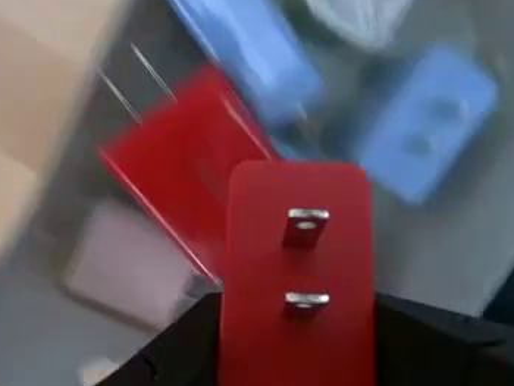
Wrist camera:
Estimate the actual length of the blue plug block seen at column 410, row 141. My estimate is 4.7 cm.
Does a 4 cm opening suffice to grasp the blue plug block seen at column 410, row 141 across its width? (Y/N) Y
please estimate depth for the blue plug block seen at column 410, row 141 The depth is 15.2 cm.
